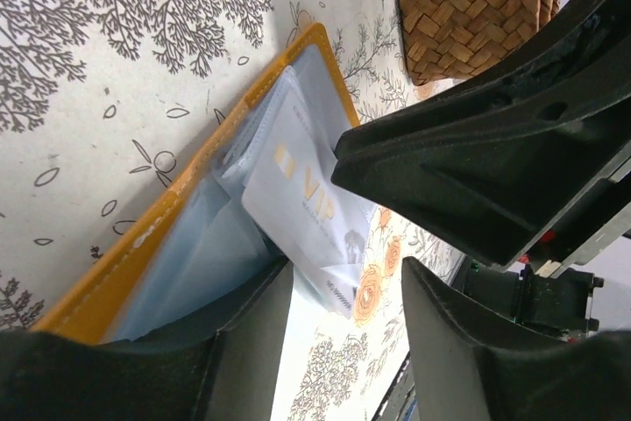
Moving the basket near (461, 32) over to the orange cover near (79, 319) requires a horizontal shift in the frame to the left.
toward the basket near (461, 32), the camera-relative depth direction for the orange cover near (79, 319): farther
Sliding the basket near (461, 32) over to the orange cover near (79, 319) would move it in the image in this vertical direction: down.
